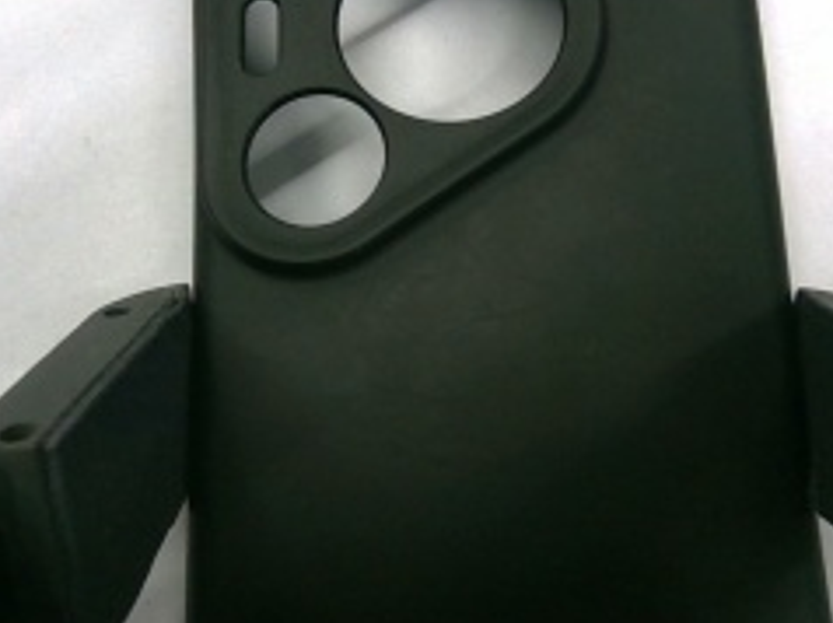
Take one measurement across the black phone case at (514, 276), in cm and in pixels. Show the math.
Physical size ≈ 6.9 cm
Edge pixels: (197, 276), (785, 276)
Size in pixels = 785 - 197 = 588 px
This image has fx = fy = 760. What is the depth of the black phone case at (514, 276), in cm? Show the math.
Depth = focal length × physical size / size in pixels = 760 × 6.9 / 588 = 8.9 cm
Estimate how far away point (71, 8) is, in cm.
11.3
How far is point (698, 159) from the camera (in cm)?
9.2
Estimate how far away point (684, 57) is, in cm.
9.3
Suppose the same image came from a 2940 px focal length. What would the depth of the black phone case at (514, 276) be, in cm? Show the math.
Depth = focal length × physical size / size in pixels = 2940 × 6.9 / 588 = 34.5 cm
